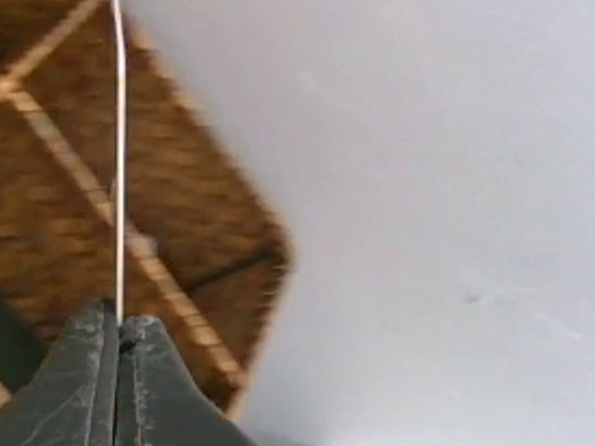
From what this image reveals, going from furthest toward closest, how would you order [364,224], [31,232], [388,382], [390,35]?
[388,382]
[364,224]
[390,35]
[31,232]

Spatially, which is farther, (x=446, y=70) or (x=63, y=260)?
(x=446, y=70)

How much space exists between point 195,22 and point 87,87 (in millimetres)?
59

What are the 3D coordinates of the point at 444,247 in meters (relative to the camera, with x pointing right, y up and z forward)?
(0.066, -0.011, 0.449)

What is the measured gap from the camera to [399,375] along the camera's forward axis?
498 millimetres

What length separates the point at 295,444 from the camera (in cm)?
54.7

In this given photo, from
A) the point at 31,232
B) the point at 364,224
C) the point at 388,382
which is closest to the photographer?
the point at 31,232

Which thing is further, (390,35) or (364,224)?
(364,224)

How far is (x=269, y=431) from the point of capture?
0.545 meters

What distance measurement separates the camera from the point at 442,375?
1.608 feet

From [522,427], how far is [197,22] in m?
0.260

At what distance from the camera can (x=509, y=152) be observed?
1.361ft

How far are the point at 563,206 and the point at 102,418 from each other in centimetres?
35.3

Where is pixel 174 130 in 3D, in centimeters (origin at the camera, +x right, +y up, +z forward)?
(-5.7, 4.2, 42.5)

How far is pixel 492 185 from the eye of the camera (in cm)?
42.5

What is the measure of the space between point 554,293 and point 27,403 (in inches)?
14.78

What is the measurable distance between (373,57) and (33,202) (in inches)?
6.16

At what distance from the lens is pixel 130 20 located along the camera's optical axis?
0.406m

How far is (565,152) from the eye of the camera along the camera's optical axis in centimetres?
40.9

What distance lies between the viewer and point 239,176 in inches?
16.96

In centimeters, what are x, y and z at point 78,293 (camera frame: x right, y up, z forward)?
(-8.9, -2.8, 37.0)
